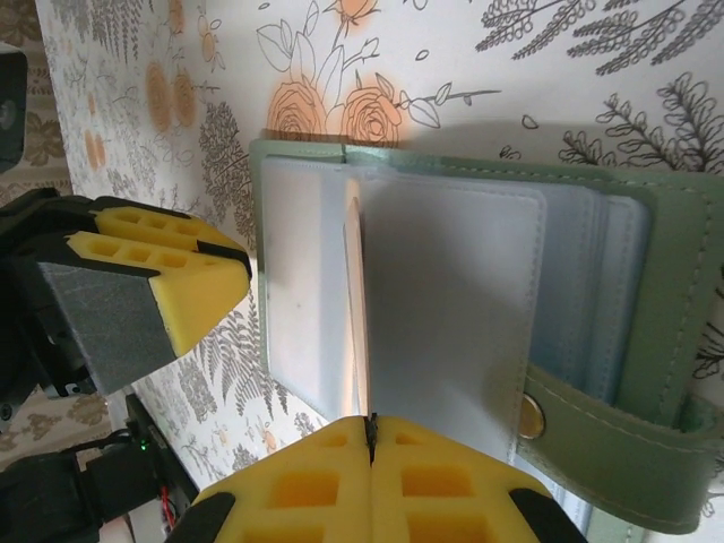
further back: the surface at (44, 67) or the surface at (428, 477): the surface at (44, 67)
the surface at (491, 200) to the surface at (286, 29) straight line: 11.1 centimetres
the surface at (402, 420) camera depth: 8.7 centimetres
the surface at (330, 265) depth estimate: 15.0 centimetres
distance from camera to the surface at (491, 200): 8.9 centimetres
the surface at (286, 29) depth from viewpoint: 15.5 centimetres
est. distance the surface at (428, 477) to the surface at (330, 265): 8.9 centimetres
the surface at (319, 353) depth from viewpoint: 16.4 centimetres
